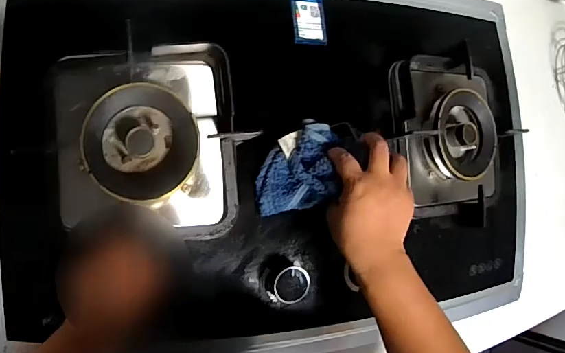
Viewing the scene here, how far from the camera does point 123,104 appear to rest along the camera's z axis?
15.14 inches

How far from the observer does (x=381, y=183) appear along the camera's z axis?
40.2cm

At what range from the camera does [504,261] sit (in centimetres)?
60.7

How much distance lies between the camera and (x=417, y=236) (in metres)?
0.55

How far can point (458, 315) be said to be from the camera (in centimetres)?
60.5

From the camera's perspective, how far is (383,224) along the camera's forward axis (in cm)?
39.5

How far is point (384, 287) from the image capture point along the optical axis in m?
0.38

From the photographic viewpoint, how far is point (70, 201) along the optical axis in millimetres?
391

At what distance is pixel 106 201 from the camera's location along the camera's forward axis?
399 mm
